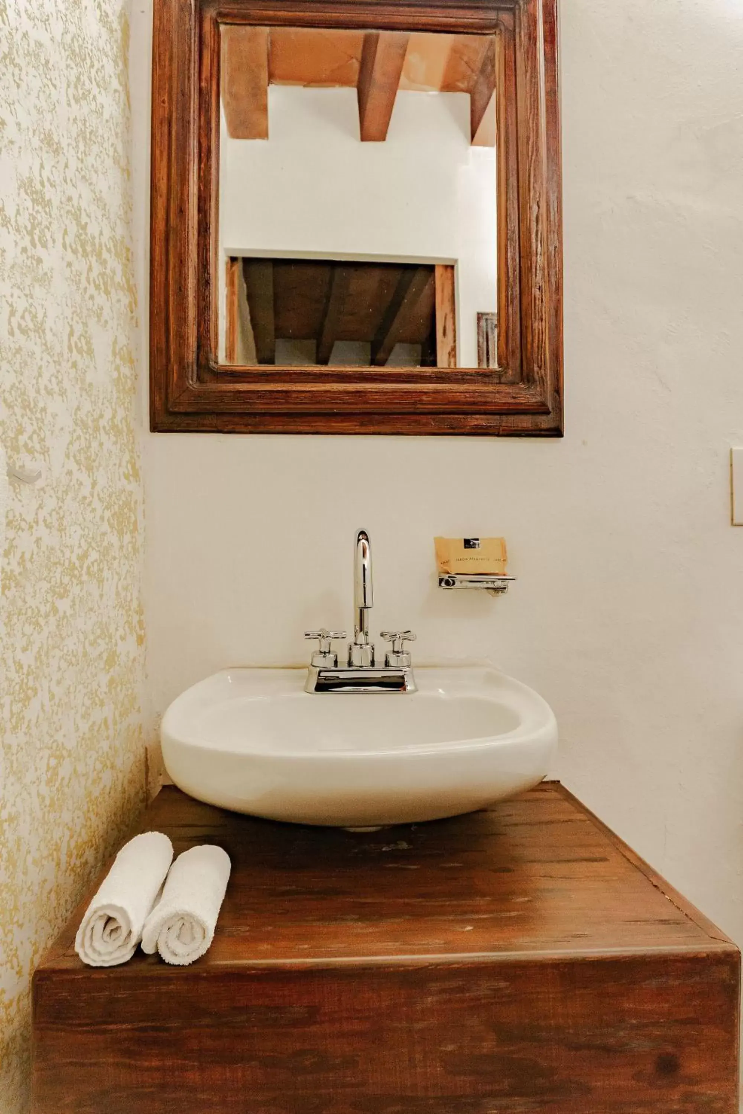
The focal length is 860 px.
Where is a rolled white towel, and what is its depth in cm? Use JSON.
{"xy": [124, 901], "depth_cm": 86.0}
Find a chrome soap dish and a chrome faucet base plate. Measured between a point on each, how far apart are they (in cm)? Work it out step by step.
Chrome soap dish: at (476, 582), depth ≈ 133.1 cm
Chrome faucet base plate: at (360, 680), depth ≈ 124.3 cm
Gap across the image ≈ 22.6 cm
Depth gap = 133.1 − 124.3 = 8.8 cm
Straight-line distance = √(gap across the image² + depth gap²) = √(22.6² + 8.8²) = 24.3 cm
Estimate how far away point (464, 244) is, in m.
1.375
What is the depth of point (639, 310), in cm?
139.7
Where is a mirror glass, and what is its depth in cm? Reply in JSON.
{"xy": [357, 197], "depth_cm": 136.2}
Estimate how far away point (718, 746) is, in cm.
140.1
